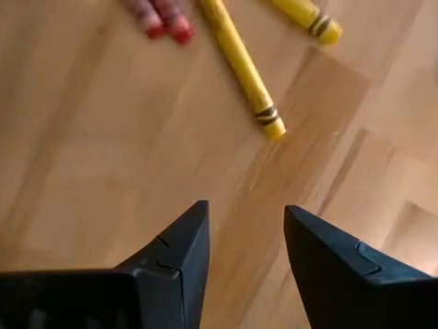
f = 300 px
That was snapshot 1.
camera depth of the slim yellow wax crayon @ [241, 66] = 0.125 m
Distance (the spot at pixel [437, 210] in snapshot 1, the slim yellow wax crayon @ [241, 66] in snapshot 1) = 0.140 m
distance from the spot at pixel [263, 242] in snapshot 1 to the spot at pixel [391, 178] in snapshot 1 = 0.077 m
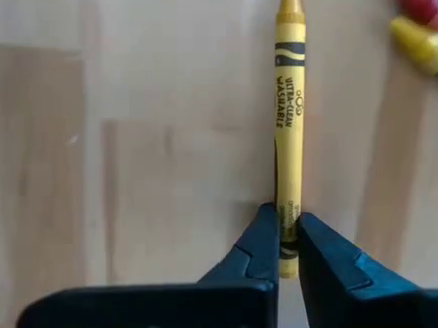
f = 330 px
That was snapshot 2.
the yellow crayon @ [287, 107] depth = 0.089 m
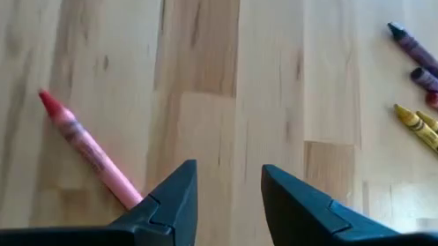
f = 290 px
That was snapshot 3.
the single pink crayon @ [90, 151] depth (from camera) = 0.120 m
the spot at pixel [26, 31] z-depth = 0.118 m
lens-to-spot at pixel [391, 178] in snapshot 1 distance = 0.155 m
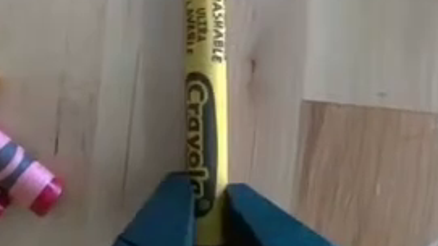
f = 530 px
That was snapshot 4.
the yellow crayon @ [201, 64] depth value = 0.098 m
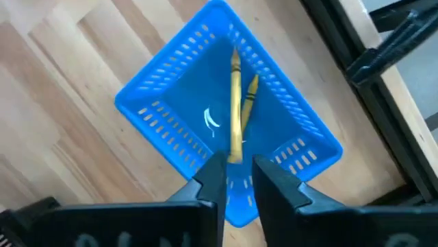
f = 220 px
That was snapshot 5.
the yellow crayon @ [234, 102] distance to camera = 0.203 m
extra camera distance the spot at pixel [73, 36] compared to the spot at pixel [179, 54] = 0.040 m
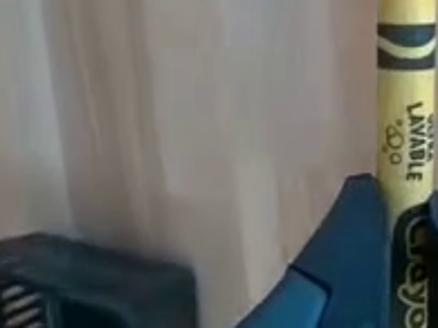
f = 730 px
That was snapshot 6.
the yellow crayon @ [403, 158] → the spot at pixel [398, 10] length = 0.019 m
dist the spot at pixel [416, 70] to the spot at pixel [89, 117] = 0.233 m
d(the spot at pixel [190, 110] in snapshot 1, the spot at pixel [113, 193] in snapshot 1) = 0.049 m
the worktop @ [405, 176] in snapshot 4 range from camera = 0.112 m
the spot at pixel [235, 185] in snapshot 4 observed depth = 0.103 m
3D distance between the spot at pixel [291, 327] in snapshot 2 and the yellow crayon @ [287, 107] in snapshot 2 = 0.079 m
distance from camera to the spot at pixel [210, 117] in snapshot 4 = 0.098 m
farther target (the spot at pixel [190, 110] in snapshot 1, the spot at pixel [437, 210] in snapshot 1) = the spot at pixel [437, 210] in snapshot 1
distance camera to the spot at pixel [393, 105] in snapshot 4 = 0.111 m
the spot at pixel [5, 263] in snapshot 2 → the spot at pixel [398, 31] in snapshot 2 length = 0.165 m
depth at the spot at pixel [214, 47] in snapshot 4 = 0.098 m
